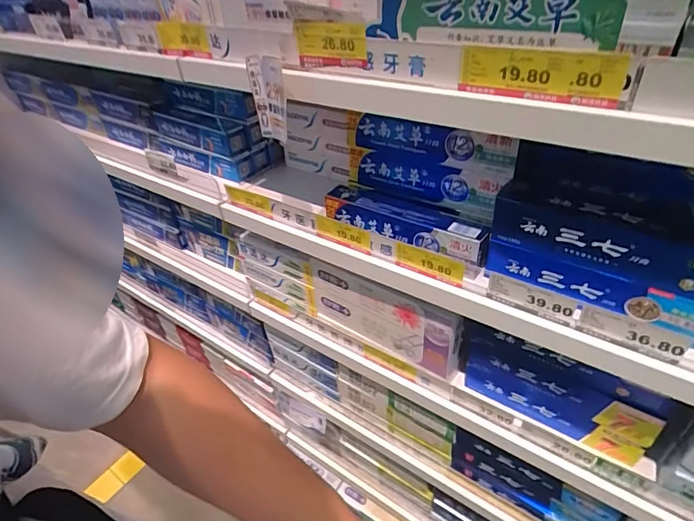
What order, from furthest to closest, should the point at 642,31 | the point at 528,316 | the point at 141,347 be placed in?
the point at 528,316 → the point at 141,347 → the point at 642,31

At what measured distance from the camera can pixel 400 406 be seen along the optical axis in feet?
2.442

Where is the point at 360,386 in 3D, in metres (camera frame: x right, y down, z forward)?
(0.025, 0.229, 0.785)

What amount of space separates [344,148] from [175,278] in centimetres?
61.2

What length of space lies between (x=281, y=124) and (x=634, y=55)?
1.070ft

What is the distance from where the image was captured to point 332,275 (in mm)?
665

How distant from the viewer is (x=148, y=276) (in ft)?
3.725

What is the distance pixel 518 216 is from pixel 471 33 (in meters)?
0.193

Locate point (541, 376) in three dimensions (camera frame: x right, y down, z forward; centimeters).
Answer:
(25.0, 14.9, 55.5)

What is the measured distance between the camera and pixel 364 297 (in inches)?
25.39

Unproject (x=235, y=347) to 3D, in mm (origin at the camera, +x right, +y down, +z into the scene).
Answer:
(-268, 210, 1041)

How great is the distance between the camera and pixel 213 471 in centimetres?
38.8

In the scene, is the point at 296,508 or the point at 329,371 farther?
the point at 329,371

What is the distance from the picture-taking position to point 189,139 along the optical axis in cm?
76.9

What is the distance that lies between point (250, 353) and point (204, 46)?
680mm

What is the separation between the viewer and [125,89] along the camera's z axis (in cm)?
87.2

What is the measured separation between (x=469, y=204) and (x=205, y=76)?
37.5cm

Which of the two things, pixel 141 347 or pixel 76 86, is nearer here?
pixel 141 347

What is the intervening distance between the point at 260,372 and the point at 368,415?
1.004 ft

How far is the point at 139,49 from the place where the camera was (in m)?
0.624

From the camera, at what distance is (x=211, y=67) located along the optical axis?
1.797ft

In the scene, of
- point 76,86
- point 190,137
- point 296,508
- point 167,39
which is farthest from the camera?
point 76,86

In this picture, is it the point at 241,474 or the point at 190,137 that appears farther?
the point at 190,137
